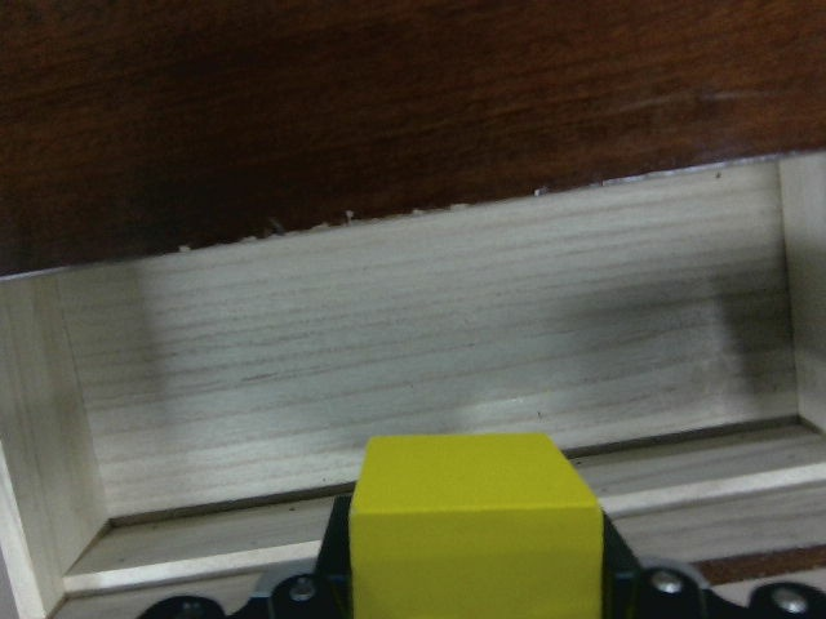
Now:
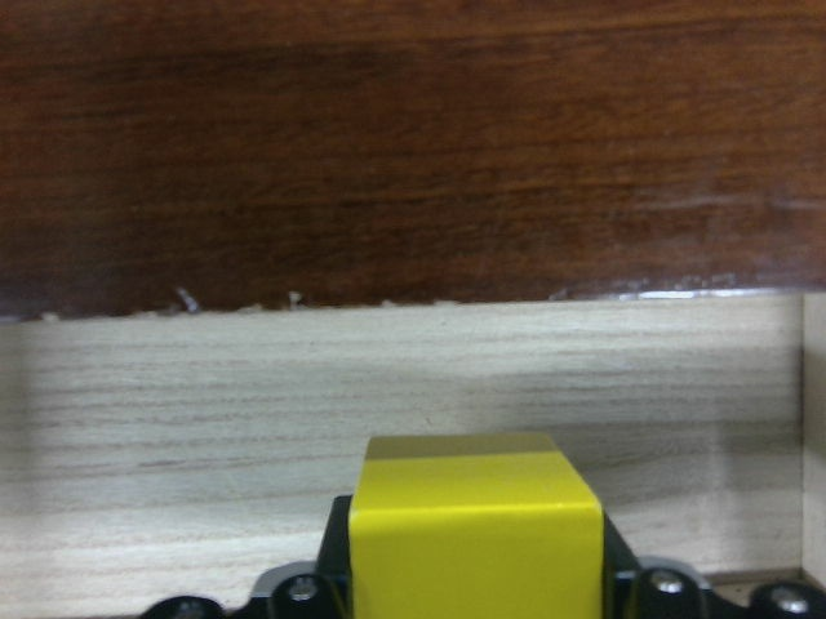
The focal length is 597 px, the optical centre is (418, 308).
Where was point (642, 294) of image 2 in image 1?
[605, 182]
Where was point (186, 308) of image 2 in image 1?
[275, 231]
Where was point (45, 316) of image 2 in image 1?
[180, 247]
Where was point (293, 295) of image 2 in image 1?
[349, 213]
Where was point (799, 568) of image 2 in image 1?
[796, 415]
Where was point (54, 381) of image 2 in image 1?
[169, 320]
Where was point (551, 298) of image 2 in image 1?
[536, 193]
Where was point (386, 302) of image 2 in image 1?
[415, 210]
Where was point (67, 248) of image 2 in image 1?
[188, 197]
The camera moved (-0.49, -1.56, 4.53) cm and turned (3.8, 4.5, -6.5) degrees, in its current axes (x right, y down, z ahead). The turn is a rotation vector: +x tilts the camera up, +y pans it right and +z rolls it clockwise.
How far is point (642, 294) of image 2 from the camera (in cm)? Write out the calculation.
In image 1: (605, 182)
Lens distortion: small
Corrected for the turn = (605, 182) rotated by (-3.8, -4.5, 6.5) degrees = (563, 244)
Parallax in x = 563 - 642 = -79 px
Pixels from centre = 563 - 418 = 145 px
Depth = (focal length * move right - pixels from centre * move ahead) / parallax = (597 * (-0.49) - 145 * 4.53) / (-79) = (-292.53 - 656.85) / (-79) = -949.38 / (-79) = 12.0 cm
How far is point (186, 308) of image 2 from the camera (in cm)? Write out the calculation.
In image 1: (275, 231)
Lens distortion: small
Corrected for the turn = (275, 231) rotated by (-3.8, -4.5, 6.5) degrees = (233, 251)
Parallax in y = 251 - 308 = -57 px
Pixels from centre = 251 - 308 = -57 px
Depth = (focal length * move down - pixels from centre * move ahead) / parallax = (597 * (-1.56) - (-57) * 4.53) / (-57) = (-931.32 - (-258.21)) / (-57) = -673.11 / (-57) = 11.8 cm
